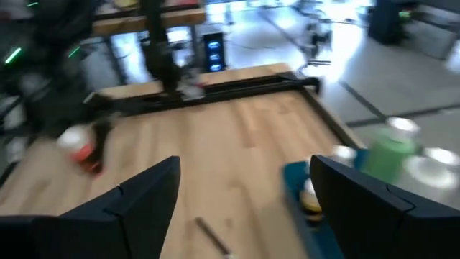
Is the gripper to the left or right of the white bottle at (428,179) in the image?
left
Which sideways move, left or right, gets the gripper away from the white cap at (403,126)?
left
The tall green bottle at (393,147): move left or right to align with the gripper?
left
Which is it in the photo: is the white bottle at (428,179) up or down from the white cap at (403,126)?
down
